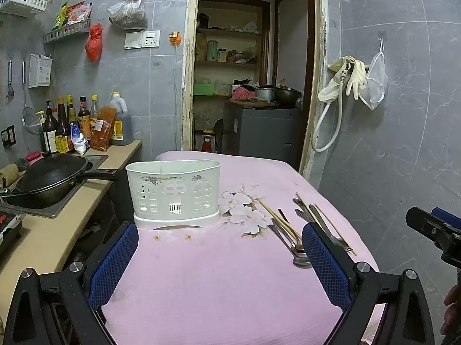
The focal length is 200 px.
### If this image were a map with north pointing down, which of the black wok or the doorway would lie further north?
The black wok

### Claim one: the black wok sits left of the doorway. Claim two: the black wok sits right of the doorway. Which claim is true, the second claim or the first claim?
The first claim

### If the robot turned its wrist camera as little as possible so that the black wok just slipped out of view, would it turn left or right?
Right

